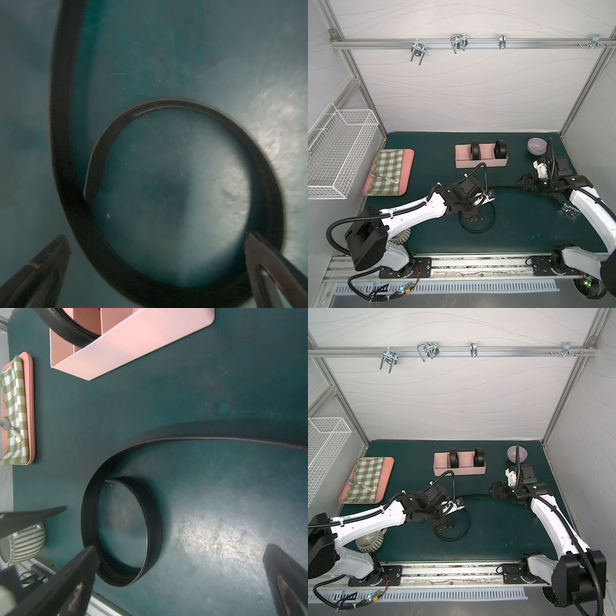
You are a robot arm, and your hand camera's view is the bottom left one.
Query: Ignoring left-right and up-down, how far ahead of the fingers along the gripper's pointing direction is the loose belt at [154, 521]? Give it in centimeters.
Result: ~13.7 cm
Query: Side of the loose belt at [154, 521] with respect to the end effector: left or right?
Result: left
